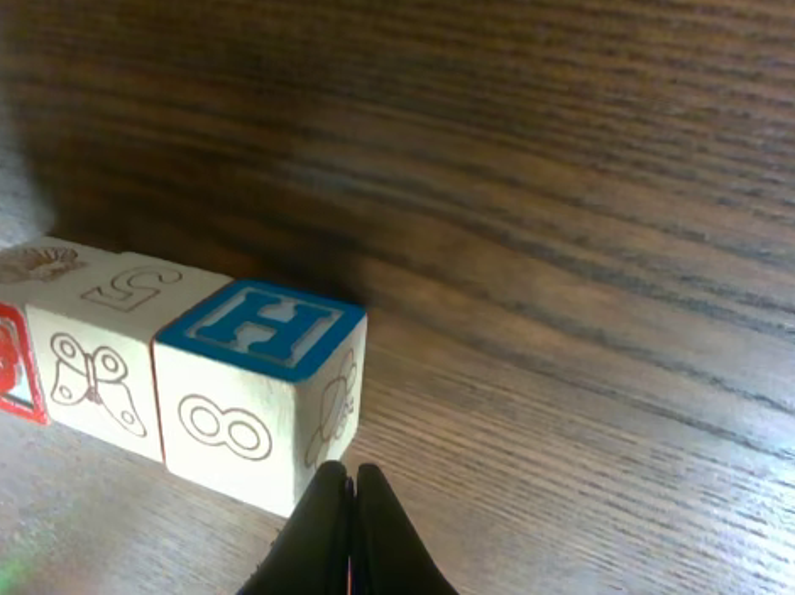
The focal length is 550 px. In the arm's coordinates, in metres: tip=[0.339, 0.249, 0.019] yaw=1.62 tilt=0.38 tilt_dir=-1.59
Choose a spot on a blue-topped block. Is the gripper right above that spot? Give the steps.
Blue-topped block: pixel (263, 327)
Going straight down, the gripper lands at: (394, 405)
Offset right in the picture ≈ -0.021 m
Offset up in the picture ≈ 0.023 m
Picture right, in the arm's axes = (cos(yaw), sin(yaw)) = (cos(1.62), sin(1.62)) = (-0.049, 0.999)
Picture up, in the arm's axes = (-sin(yaw), cos(yaw)) = (-0.999, -0.049)
Move = offset right * picture right + offset up * picture up = -0.021 * (-0.049, 0.999) + 0.023 * (-0.999, -0.049) = (-0.022, -0.022) m
New position = tip + move = (0.339, 0.249) + (-0.022, -0.022) = (0.317, 0.227) m
Length of the move = sqrt((-0.022)^2 + (-0.022)^2) = 0.031 m
Lined up (within 0.02 m)? 0.031 >= 0.02, so no
